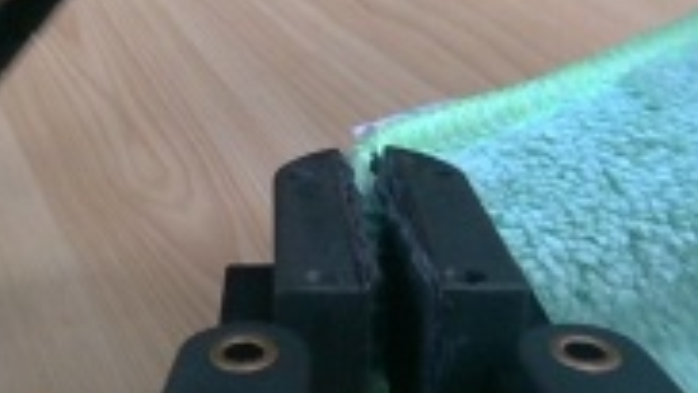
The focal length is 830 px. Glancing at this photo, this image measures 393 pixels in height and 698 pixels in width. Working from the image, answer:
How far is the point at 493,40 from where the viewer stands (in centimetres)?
31.2

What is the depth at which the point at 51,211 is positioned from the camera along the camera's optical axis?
0.260m

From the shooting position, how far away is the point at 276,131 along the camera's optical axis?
28.2 centimetres

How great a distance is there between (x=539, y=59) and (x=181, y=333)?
164 mm

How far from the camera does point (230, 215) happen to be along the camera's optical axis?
0.253m

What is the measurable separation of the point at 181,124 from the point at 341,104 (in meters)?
0.057

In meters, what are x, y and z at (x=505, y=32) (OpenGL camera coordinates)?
(0.058, 0.062, -0.316)

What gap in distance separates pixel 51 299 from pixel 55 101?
0.325 feet

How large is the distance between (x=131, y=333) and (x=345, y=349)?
0.158 meters

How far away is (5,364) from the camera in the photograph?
0.218 m

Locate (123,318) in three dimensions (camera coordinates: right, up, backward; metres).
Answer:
(-0.062, -0.034, -0.227)

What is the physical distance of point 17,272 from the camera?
0.792ft

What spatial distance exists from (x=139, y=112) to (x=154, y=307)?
92mm

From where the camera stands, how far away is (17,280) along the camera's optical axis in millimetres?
240

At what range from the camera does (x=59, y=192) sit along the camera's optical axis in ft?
0.874

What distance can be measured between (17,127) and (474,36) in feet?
0.568

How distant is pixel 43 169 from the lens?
10.85 inches

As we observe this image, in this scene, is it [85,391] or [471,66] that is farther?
[471,66]

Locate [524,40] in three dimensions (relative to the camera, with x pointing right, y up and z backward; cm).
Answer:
(6.4, 5.8, -31.1)
